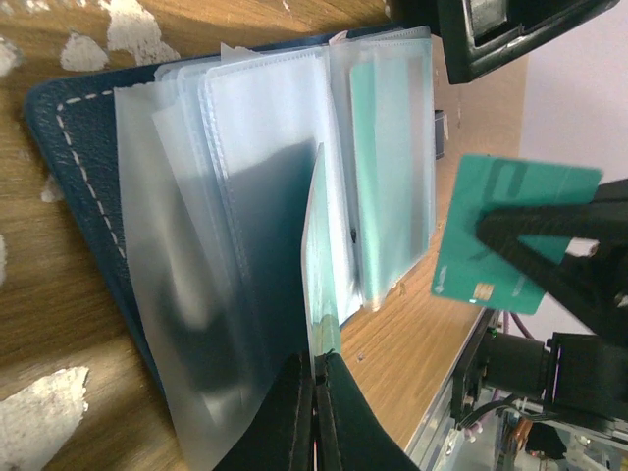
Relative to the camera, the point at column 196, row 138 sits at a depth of 7.4 cm.
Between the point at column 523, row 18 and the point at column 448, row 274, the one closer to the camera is the point at column 523, row 18.
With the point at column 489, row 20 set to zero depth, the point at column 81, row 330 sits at -7.2 cm.
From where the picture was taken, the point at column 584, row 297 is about 16.7 cm away.
